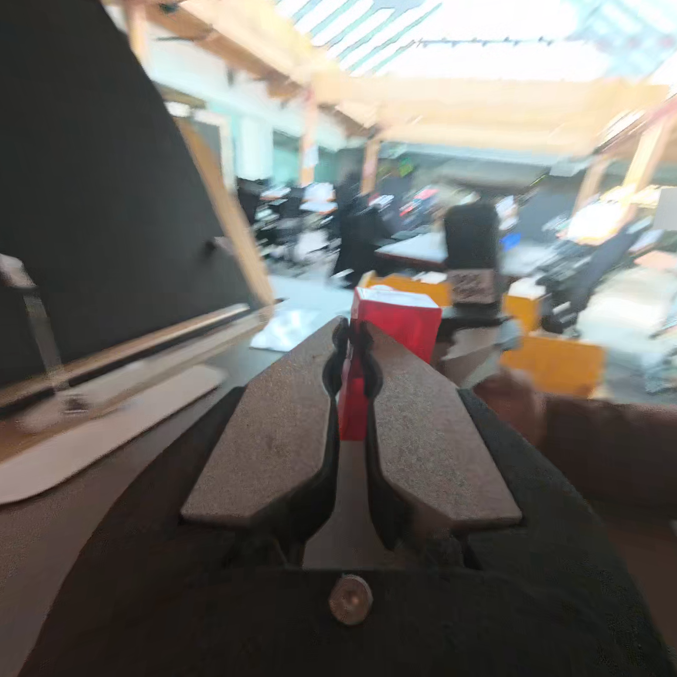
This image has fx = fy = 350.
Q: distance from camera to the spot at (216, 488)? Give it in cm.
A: 6.9
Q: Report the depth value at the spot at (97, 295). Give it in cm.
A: 25.2
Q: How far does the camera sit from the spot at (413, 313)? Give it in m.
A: 0.130
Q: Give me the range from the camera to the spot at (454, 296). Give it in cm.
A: 30.4
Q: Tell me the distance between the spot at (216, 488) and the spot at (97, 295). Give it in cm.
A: 23.8
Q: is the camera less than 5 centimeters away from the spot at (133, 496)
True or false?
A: false
